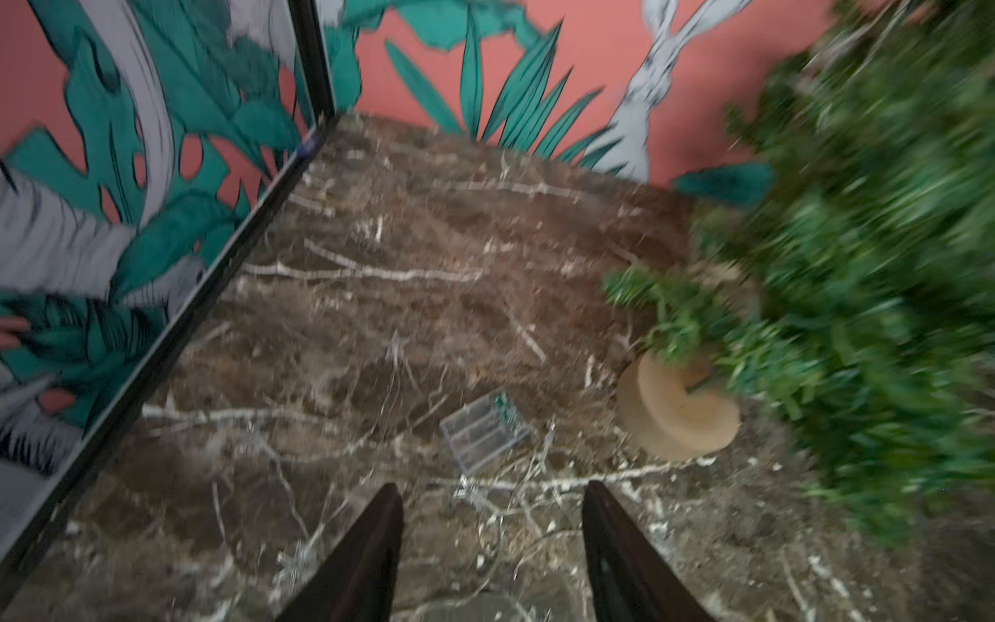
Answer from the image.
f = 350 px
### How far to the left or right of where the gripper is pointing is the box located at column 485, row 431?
3mm left

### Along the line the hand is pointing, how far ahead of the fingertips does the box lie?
196mm

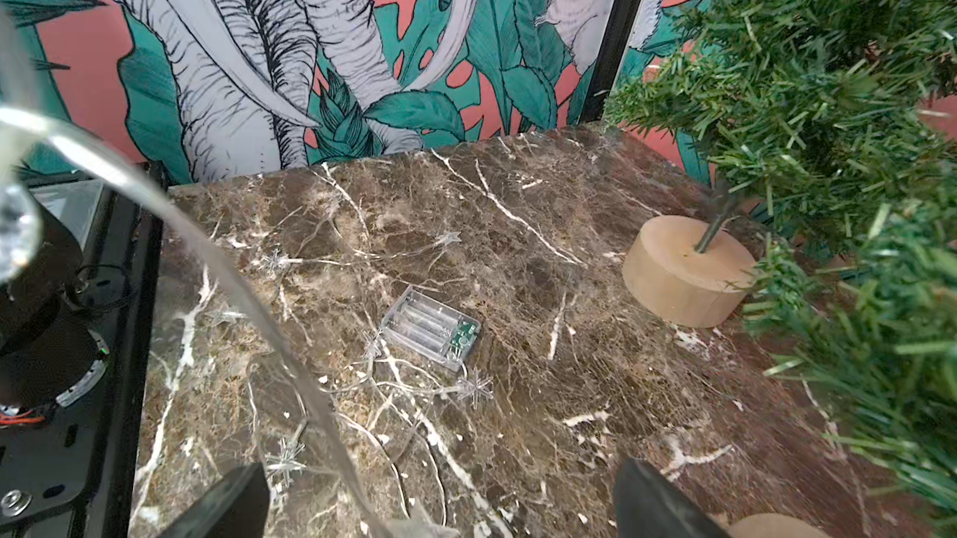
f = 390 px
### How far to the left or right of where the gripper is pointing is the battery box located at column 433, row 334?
3mm left

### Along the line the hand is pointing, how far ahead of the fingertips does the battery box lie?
226mm

